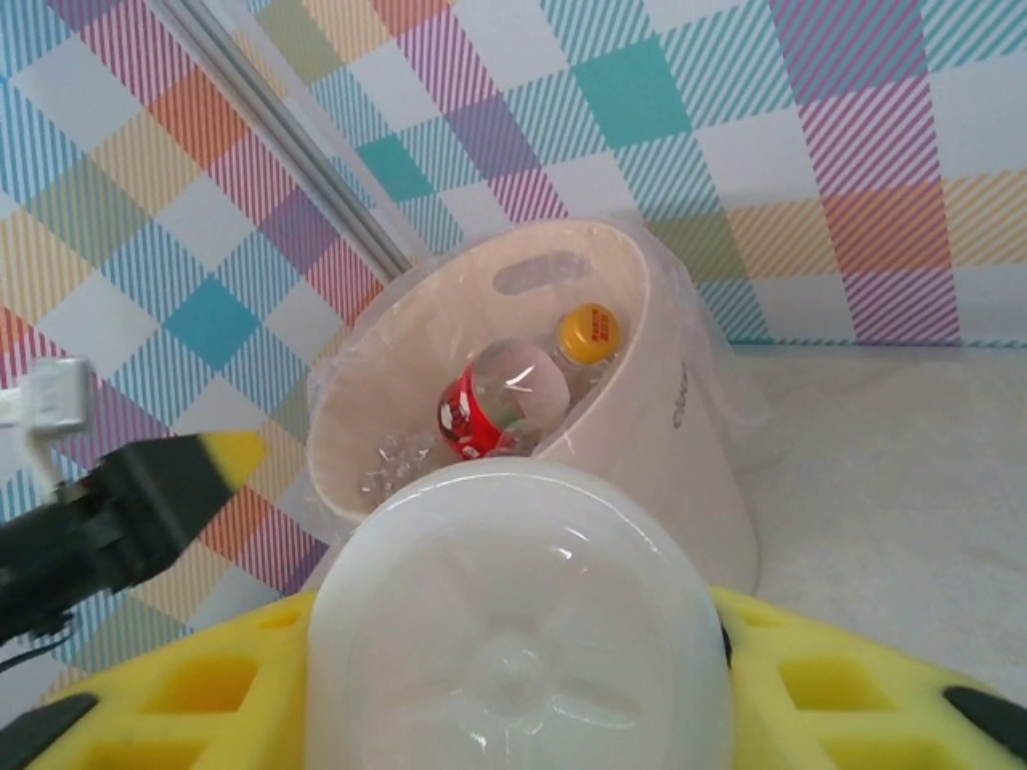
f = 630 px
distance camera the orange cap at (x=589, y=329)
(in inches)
Roughly 12.9 in

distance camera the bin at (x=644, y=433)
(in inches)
Roughly 13.7 in

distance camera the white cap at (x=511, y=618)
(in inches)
Roughly 3.1 in

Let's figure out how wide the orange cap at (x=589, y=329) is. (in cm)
Roughly 3.3 cm

